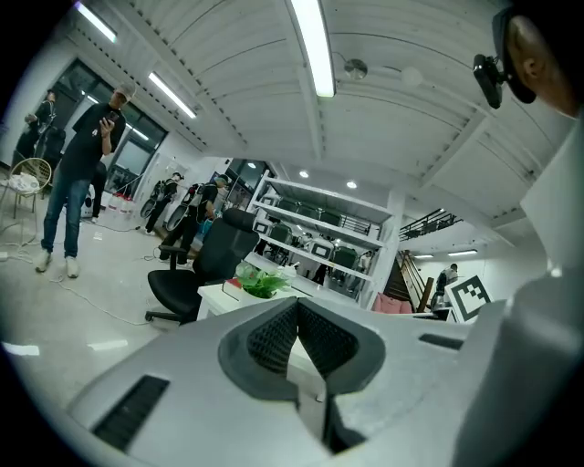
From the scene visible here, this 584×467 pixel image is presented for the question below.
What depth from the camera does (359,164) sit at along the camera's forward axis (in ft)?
7.372

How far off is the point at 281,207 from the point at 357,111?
5.442 feet

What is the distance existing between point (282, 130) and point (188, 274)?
2.619m

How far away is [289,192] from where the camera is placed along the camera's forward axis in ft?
7.243

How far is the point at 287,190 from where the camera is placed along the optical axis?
210.6 centimetres

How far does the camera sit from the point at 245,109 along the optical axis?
6.116 feet

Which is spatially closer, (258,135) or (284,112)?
(284,112)

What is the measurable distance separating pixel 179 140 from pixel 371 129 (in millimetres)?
4628

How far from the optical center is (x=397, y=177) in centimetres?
202.1

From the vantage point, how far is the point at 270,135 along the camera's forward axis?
2419mm

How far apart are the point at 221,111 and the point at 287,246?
286.7cm

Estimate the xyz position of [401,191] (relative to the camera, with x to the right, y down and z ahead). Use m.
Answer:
(1.794, -0.658, 1.960)

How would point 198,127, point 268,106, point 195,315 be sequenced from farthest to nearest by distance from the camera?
point 198,127
point 268,106
point 195,315

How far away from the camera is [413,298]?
132.40 inches

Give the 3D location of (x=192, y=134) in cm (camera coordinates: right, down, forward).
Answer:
(-295.9, -279.4, 296.2)

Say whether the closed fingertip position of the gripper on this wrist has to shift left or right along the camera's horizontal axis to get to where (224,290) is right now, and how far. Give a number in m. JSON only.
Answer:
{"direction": "left", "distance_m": 0.290}

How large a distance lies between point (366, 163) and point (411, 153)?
820mm

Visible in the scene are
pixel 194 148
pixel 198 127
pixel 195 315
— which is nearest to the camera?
pixel 195 315

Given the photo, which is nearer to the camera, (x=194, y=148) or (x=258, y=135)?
(x=258, y=135)

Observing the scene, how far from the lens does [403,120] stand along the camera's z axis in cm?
113.7

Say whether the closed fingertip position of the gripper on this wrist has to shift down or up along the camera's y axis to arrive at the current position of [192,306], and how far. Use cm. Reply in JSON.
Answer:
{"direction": "down", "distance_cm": 39.6}

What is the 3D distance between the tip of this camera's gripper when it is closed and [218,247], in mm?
1207

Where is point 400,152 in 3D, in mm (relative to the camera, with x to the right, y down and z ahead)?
(1582, -1179, 1619)

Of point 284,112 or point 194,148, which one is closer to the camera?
point 284,112

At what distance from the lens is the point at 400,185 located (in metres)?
2.007

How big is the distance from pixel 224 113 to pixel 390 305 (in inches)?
169.21

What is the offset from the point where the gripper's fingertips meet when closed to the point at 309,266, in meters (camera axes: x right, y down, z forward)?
(0.353, 0.841, 3.224)
